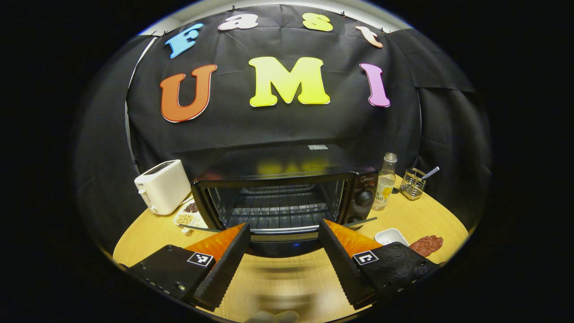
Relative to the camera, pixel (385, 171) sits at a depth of 0.29 meters.
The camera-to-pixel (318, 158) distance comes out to 0.27 meters.
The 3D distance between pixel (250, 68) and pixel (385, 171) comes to 0.62 meters.
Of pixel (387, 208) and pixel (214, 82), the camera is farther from pixel (214, 82).
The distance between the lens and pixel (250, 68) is 0.44 meters.
